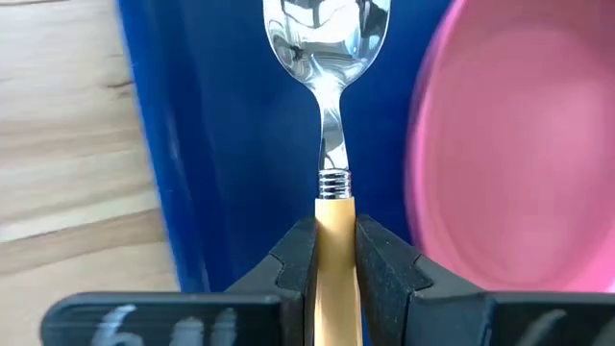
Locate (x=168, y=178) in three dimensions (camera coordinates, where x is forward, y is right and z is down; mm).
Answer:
(125, -57, 1)

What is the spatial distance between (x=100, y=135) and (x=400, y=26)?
0.493 feet

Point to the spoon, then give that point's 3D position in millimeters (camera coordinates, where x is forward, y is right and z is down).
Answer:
(327, 58), at (93, 5, -35)

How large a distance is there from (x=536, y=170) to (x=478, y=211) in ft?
0.195

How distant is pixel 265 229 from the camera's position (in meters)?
0.146

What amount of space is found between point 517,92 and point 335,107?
153 mm

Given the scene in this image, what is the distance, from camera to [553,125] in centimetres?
20.5

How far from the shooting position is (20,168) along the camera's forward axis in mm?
113

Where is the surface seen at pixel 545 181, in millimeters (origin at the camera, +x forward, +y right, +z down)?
(209, 160, 4)

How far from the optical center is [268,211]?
146 millimetres

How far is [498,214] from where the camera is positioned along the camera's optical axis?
0.630 feet

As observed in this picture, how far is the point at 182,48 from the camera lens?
12.6 centimetres

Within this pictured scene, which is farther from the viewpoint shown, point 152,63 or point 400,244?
point 152,63

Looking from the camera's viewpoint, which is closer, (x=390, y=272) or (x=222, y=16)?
(x=390, y=272)

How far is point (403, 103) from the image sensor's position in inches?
6.61

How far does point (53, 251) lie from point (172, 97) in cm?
7.5

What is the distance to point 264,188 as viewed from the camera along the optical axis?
0.144 meters

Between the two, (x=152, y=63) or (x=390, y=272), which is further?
(x=152, y=63)
